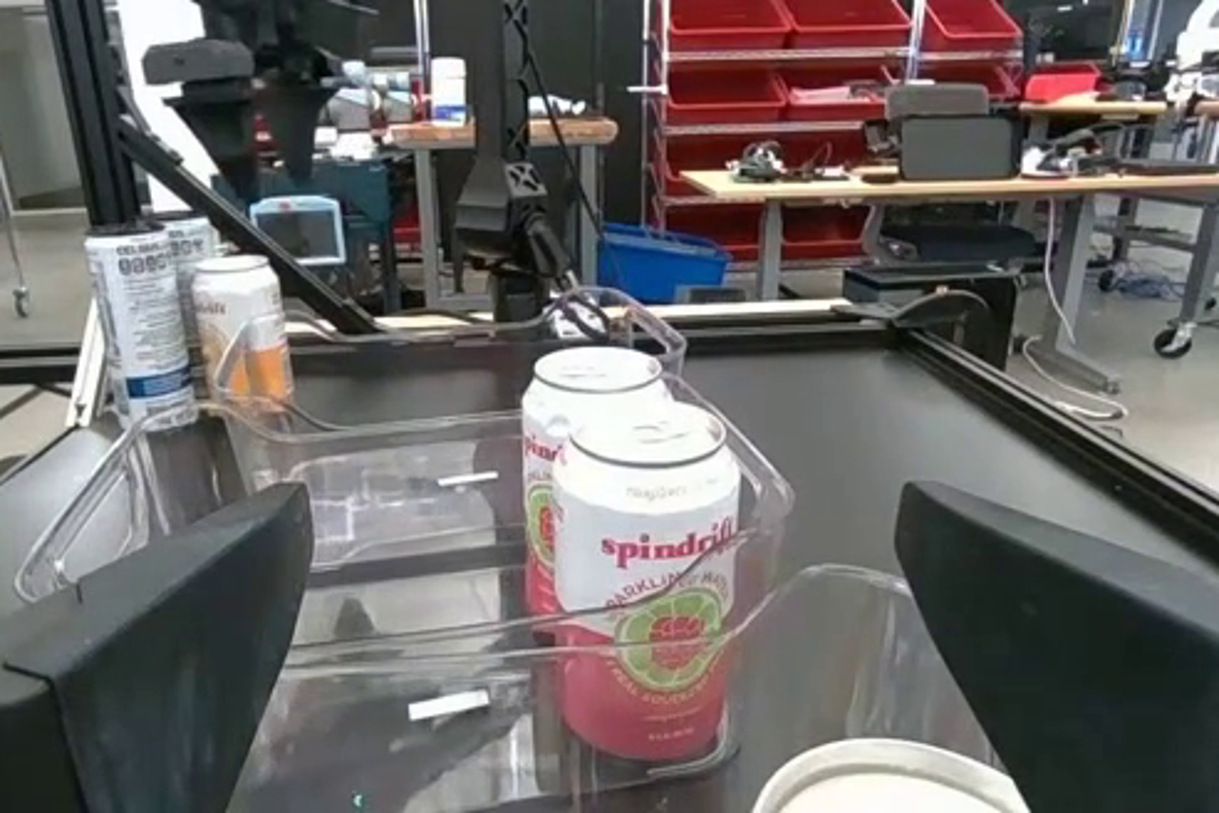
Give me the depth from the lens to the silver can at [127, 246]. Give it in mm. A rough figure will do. 549
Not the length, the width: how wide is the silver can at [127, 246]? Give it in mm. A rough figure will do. 54
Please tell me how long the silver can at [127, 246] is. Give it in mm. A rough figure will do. 134
